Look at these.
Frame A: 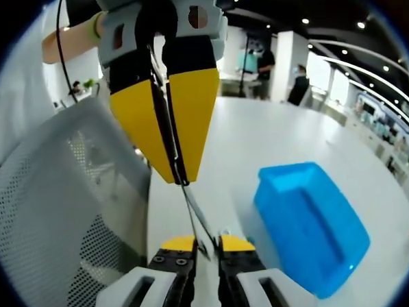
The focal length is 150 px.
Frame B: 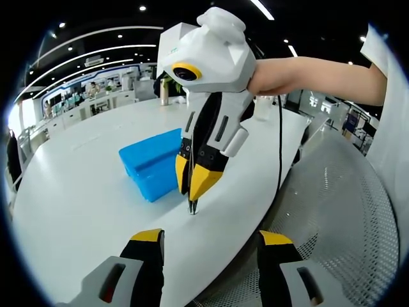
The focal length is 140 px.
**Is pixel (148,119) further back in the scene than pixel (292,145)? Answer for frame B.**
yes

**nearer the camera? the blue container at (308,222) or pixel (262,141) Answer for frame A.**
Comparing the blue container at (308,222) with pixel (262,141), the nearer to the camera is the blue container at (308,222).

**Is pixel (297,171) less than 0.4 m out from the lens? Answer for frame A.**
yes

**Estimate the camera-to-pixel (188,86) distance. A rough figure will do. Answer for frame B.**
The range from the camera to pixel (188,86) is 0.12 m.

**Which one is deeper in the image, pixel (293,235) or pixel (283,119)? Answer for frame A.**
Out of pixel (283,119) and pixel (293,235), the one further from the camera is pixel (283,119).

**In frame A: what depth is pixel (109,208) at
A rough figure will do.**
Pixel (109,208) appears at a camera distance of 0.15 m.

